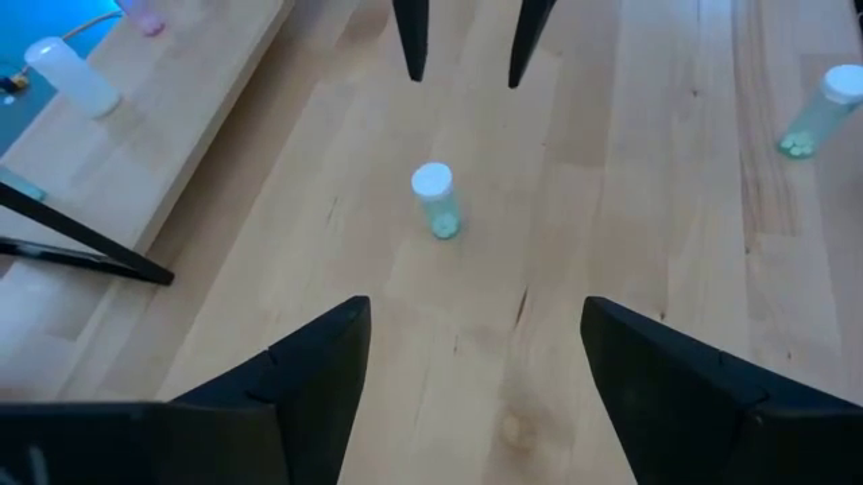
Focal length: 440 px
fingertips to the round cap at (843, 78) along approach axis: 7.5 inches.
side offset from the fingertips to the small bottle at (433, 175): Left 0.5 inches.
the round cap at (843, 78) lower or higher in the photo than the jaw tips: Higher.
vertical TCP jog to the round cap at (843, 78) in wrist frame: Up 2.4 inches.
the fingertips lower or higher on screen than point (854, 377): Higher.
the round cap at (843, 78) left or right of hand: Right.
